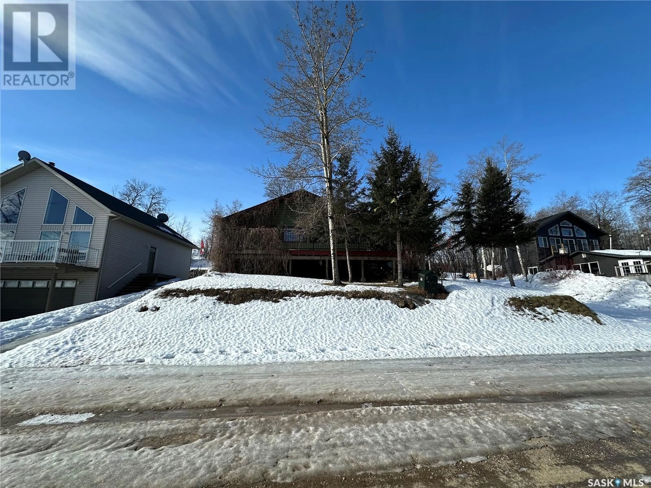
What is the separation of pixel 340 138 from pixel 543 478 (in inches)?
532

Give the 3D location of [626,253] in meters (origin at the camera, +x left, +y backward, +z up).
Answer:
(-31.09, -27.95, -0.97)

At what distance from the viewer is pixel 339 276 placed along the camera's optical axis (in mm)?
18031

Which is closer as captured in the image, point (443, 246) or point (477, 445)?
point (477, 445)

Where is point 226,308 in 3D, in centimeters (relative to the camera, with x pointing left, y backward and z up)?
(336, -920, -219)

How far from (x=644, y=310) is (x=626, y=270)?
58.8 ft

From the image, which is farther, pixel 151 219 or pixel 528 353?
pixel 151 219

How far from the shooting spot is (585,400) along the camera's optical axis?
3.87 m

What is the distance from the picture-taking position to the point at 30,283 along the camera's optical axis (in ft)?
47.7

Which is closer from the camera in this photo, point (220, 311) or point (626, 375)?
point (626, 375)

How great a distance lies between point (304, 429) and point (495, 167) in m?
22.7

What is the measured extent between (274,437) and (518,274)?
122 feet

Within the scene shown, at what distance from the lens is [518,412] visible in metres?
3.45

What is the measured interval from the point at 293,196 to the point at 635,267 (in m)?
31.9

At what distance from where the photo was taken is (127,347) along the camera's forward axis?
21.0 feet

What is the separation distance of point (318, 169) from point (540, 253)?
1380 inches

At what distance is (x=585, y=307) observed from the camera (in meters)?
10.4

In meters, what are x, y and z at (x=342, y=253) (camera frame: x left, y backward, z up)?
(-1.34, -21.11, -0.73)

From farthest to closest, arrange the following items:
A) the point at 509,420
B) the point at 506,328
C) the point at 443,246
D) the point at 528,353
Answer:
the point at 443,246 → the point at 506,328 → the point at 528,353 → the point at 509,420

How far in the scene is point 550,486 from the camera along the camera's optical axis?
2.18m

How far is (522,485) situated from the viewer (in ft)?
7.17

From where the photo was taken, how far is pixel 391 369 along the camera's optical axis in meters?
5.20

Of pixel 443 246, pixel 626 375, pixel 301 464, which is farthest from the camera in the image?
pixel 443 246
